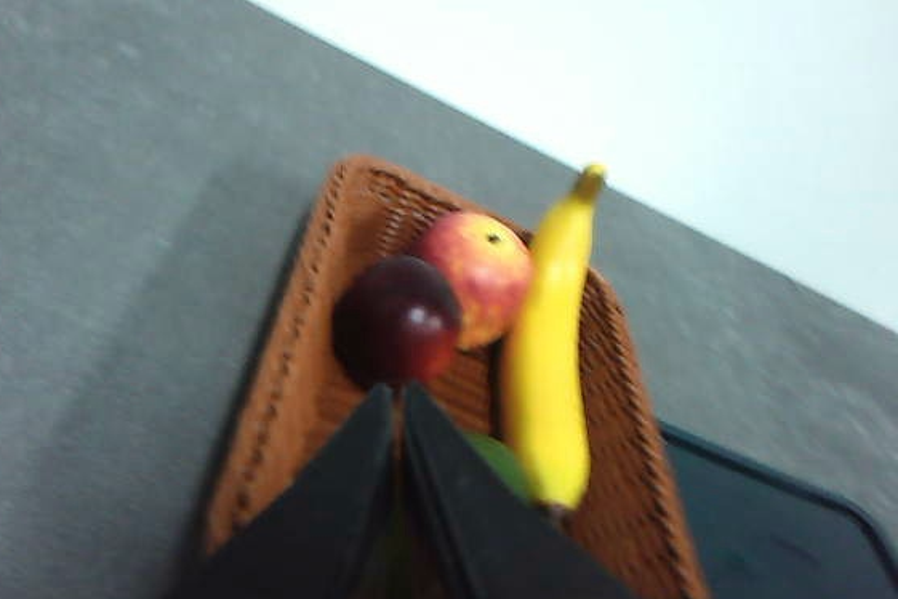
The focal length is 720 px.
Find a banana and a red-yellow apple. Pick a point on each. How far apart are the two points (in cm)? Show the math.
Banana: pixel (540, 381), depth ≈ 36.9 cm
Red-yellow apple: pixel (484, 260), depth ≈ 37.9 cm
Offset in the image plane ≈ 6.7 cm
Depth offset = 37.9 − 36.9 = 1.0 cm
Straight-line distance = √(offset in the image plane² + depth offset²) = √(6.7² + 1.0²) = 6.8 cm
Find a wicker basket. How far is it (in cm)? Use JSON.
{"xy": [376, 205], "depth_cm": 43.4}
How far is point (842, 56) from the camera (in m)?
0.704
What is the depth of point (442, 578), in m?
0.084
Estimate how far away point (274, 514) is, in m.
0.082
